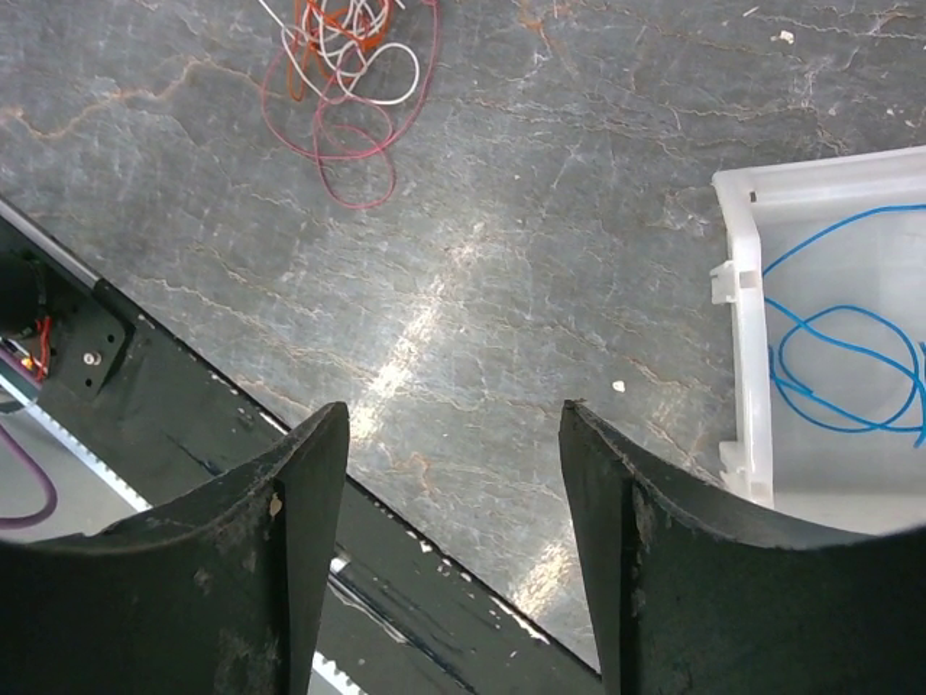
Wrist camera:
Query: How far should the end effector advance along its axis to be level with the white bin at (747,290)? Use m.
Result: 0.085 metres in the pointing direction.
Query: Is the white bin at (747,290) to the gripper's left or to its right?
Result: Right, that's it.
